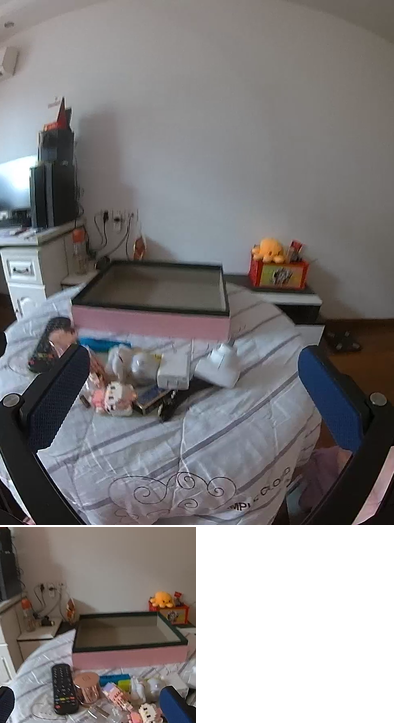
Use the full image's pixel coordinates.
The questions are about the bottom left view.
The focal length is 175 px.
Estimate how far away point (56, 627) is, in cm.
138.8
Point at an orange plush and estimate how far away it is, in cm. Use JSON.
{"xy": [165, 600], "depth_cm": 127.1}
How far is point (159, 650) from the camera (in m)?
0.369
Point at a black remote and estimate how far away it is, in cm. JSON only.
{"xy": [63, 689], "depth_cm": 32.2}
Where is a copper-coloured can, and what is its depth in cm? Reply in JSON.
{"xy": [87, 687], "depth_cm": 28.0}
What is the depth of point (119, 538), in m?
1.266
